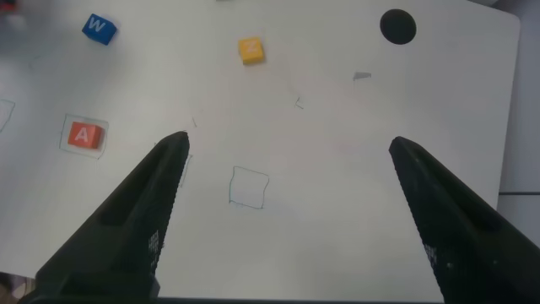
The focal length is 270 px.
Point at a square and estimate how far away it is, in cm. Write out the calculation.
Location: (250, 181)
Endpoints: (244, 205), (252, 170)
Size in the image = sqrt((252 - 244)**2 + (205 - 170)**2) = 36 px
True size ~ 4.8 cm
Depth = focal length * true size / size in the image = 270 * 4.8 / 36 = 36.0 cm
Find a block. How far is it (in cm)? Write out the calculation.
Location: (99, 29)
Endpoints: (94, 39), (105, 18)
Size in the image = sqrt((105 - 94)**2 + (39 - 18)**2) = 24 px
True size ~ 3.2 cm
Depth = focal length * true size / size in the image = 270 * 3.2 / 24 = 36.0 cm
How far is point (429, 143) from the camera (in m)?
0.40
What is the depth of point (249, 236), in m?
0.36
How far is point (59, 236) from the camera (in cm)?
34.1
